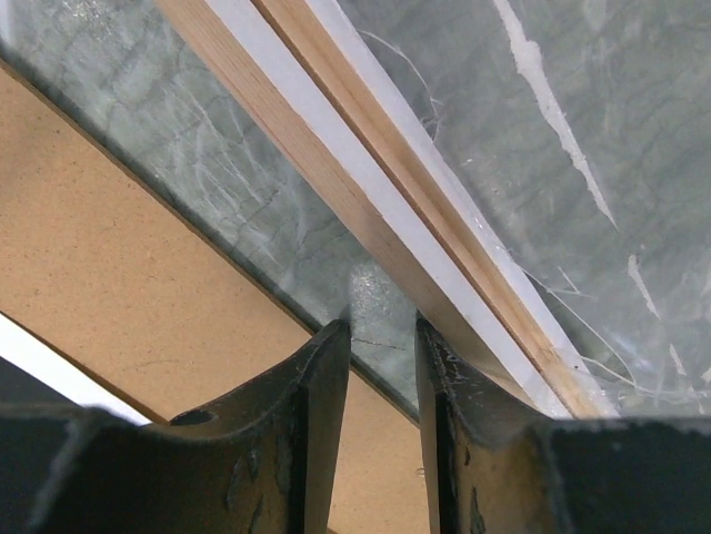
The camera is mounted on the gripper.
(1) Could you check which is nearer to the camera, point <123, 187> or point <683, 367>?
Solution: Point <123, 187>
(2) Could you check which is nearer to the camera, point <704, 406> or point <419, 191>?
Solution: Point <419, 191>
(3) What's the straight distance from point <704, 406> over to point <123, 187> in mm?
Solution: 203 mm
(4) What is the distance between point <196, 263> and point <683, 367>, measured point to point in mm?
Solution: 162 mm
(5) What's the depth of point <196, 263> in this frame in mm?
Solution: 141 mm
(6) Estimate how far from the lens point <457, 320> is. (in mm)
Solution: 143 mm
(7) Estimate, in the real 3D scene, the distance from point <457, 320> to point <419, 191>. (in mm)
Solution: 43 mm
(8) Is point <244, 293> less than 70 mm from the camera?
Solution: Nope
